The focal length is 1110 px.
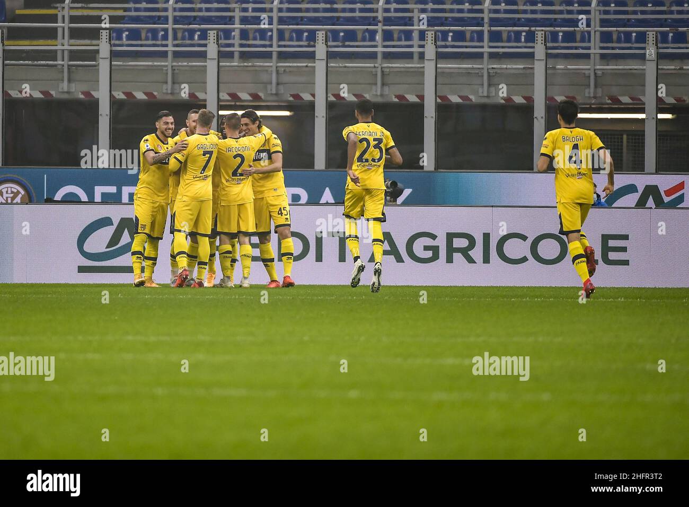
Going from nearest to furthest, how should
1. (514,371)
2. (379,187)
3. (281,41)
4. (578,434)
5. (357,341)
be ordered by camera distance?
(578,434), (514,371), (357,341), (379,187), (281,41)

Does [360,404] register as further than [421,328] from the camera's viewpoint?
No

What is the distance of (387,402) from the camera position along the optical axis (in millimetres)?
4508

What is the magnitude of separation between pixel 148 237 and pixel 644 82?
307 inches

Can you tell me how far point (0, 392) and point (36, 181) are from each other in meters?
11.5

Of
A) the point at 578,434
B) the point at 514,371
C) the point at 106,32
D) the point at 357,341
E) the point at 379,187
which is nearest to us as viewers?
the point at 578,434

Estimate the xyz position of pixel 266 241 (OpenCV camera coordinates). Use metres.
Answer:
(-0.89, -0.14, 12.64)

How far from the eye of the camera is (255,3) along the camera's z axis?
22.7 m

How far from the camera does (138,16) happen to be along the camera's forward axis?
899 inches

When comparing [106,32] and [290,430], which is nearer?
[290,430]

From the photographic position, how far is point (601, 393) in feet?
15.5

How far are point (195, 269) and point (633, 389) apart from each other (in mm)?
11718

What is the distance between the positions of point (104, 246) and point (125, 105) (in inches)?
202

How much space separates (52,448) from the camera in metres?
3.62

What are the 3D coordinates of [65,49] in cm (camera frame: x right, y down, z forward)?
(-403, -295, 1602)

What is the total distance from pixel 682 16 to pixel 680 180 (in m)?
7.38

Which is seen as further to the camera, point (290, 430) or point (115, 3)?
point (115, 3)

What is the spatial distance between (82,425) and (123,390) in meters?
0.74

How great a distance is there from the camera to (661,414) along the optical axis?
4.26 m

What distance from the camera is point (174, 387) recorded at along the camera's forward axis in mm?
4809

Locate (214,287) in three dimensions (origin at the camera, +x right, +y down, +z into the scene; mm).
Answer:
(-1493, 394, 12750)

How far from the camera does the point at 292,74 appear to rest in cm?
1884

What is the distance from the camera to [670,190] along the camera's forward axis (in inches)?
612
